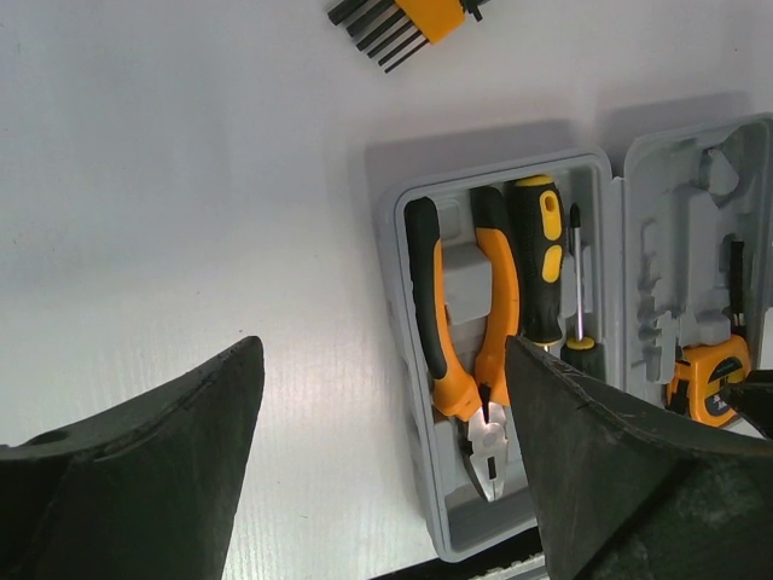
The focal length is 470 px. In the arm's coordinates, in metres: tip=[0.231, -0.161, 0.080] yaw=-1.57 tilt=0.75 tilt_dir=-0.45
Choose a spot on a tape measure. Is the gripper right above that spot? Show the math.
Tape measure: pixel (704, 369)
Going straight down, the gripper lands at: (327, 303)
Offset right in the picture ≈ 0.230 m
Offset up in the picture ≈ -0.059 m
Picture right, in the arm's axes = (cos(yaw), sin(yaw)) = (cos(-1.57), sin(-1.57)) = (0.001, -1.000)
Picture up, in the arm's axes = (-sin(yaw), cos(yaw)) = (1.000, 0.001)
Move = offset right × picture right + offset up × picture up = 0.230 × (0.001, -1.000) + (-0.059) × (1.000, 0.001) = (-0.059, -0.230) m
New position = tip + move = (0.231, -0.161) + (-0.059, -0.230) = (0.172, -0.391) m
Length of the move = √((-0.059)² + (-0.230)²) = 0.237 m
Lined up (within 0.02 m)? 0.237 ≥ 0.02, so no
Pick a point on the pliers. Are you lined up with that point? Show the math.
Pliers: pixel (476, 399)
Going straight down, the gripper lands at: (327, 303)
Offset right in the picture ≈ 0.066 m
Offset up in the picture ≈ -0.049 m
Picture right, in the arm's axes = (cos(yaw), sin(yaw)) = (cos(-1.57), sin(-1.57)) = (0.001, -1.000)
Picture up, in the arm's axes = (-sin(yaw), cos(yaw)) = (1.000, 0.001)
Move = offset right × picture right + offset up × picture up = 0.066 × (0.001, -1.000) + (-0.049) × (1.000, 0.001) = (-0.049, -0.066) m
New position = tip + move = (0.231, -0.161) + (-0.049, -0.066) = (0.182, -0.227) m
Length of the move = √((-0.049)² + (-0.066)²) = 0.082 m
Lined up (within 0.02 m)? 0.082 ≥ 0.02, so no
